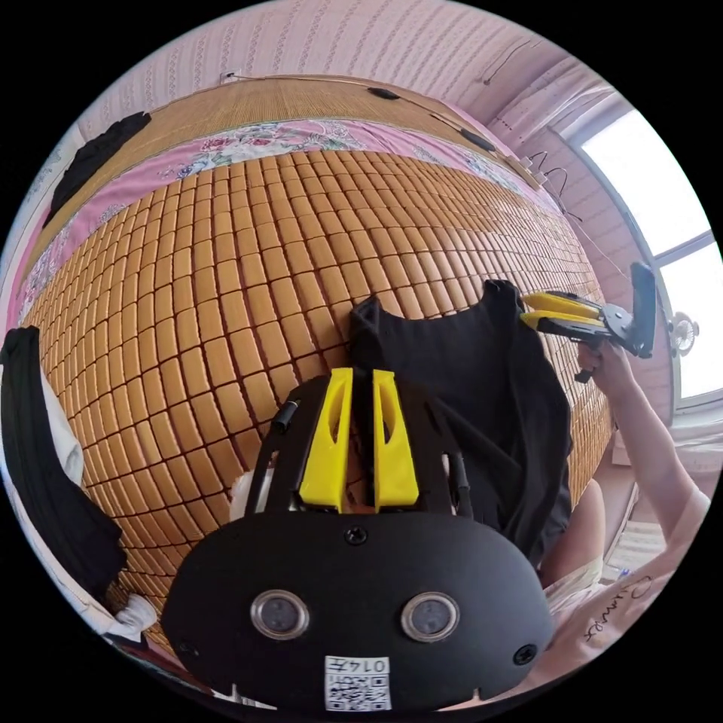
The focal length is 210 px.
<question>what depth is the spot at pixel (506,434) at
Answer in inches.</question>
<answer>Around 8.0 in.</answer>
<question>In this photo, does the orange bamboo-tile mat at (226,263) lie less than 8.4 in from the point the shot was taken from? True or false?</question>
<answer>True</answer>
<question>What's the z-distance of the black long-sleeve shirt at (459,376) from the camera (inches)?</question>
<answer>Looks like 7.8 in.</answer>
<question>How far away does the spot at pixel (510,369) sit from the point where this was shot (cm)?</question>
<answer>The depth is 21.9 cm.</answer>
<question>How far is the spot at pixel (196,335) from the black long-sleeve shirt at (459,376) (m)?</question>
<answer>The distance is about 0.238 m.</answer>
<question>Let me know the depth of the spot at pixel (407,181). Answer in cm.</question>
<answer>Approximately 23.5 cm.</answer>
